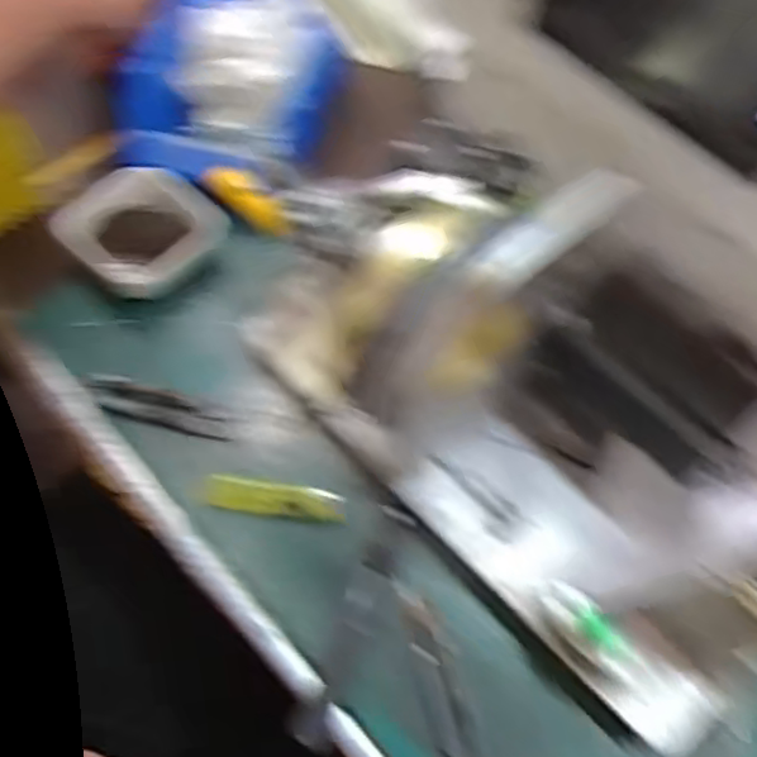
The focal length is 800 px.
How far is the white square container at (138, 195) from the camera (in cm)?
55.9
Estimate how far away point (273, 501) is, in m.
0.483
